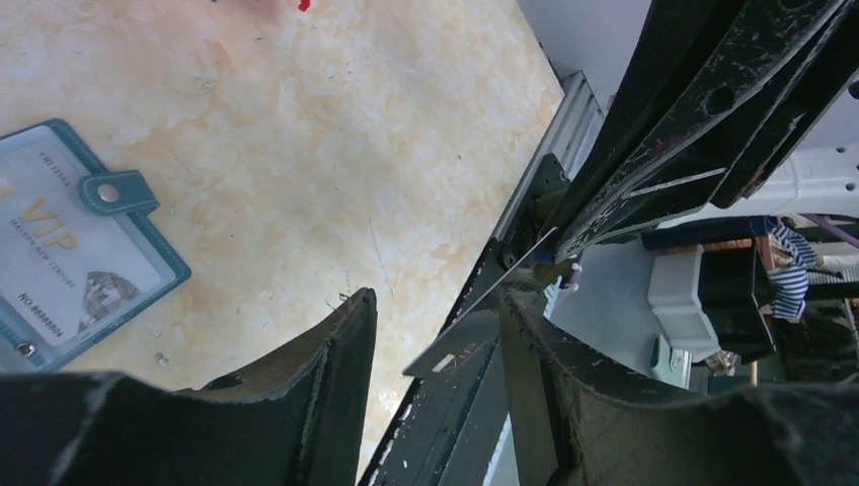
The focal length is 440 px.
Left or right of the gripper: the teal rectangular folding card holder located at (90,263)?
left
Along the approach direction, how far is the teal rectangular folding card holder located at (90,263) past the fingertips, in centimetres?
4.9 cm
